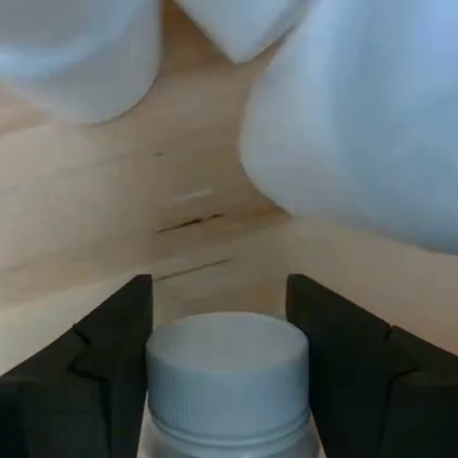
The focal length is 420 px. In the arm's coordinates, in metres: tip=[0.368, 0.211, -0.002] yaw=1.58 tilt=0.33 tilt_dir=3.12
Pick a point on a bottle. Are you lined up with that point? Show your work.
Bottle: at (228, 369)
Where the gripper would land: (227, 299)
Gap right in the image ≈ -0.003 m
Gap up in the image ≈ -0.006 m
Image right, in the arm's axes = (cos(yaw), sin(yaw)) = (cos(1.58), sin(1.58)) = (-0.009, 1.000)
Image up, in the arm's axes = (-sin(yaw), cos(yaw)) = (-1.000, -0.009)
Move = gap right × image right + gap up × image up = -0.003 × (-0.009, 1.000) + (-0.006) × (-1.000, -0.009) = (0.006, -0.003) m
Goal = tip + move = (0.368, 0.211) + (0.006, -0.003) = (0.374, 0.208) m
Length of the move = √(0.006² + (-0.003)²) = 0.007 m
Lined up (within 0.02 m)? 0.007 < 0.02, so yes
